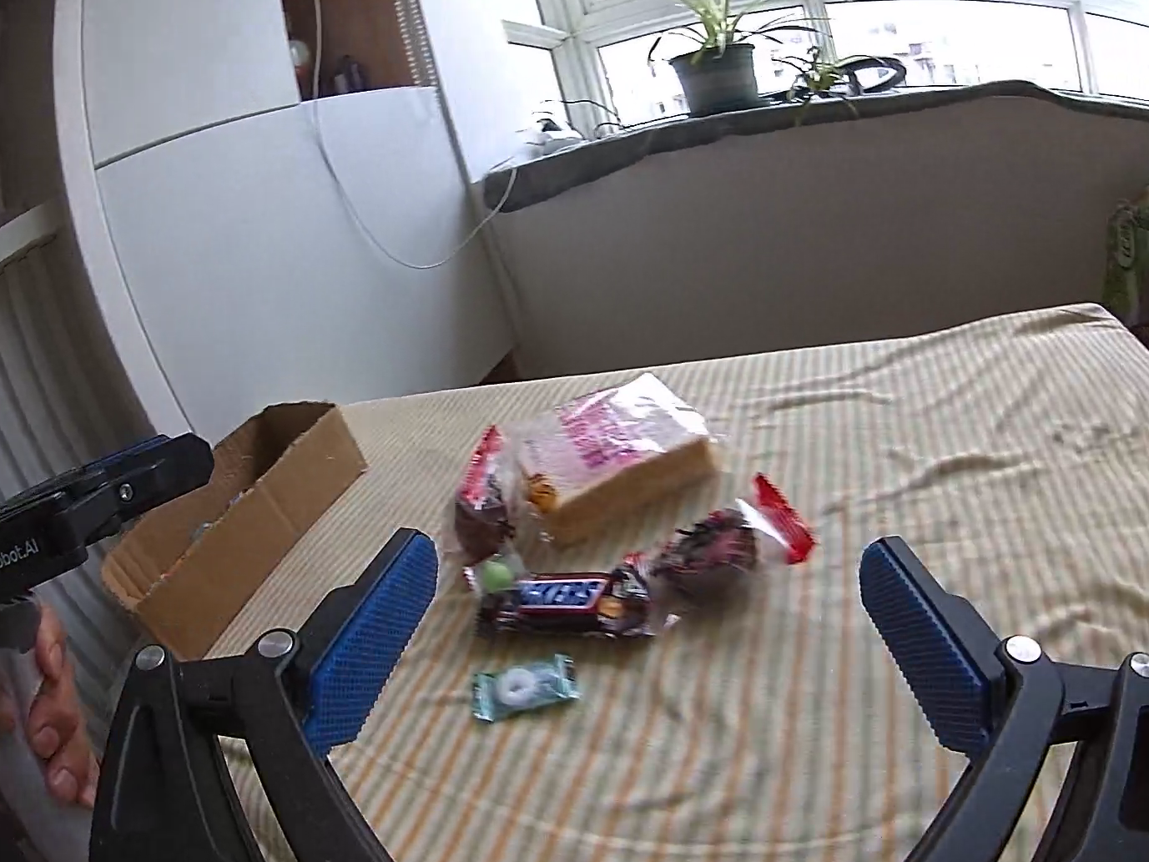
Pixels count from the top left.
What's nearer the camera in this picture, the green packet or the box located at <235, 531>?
That's the green packet.
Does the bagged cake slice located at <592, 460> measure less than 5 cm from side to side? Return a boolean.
false
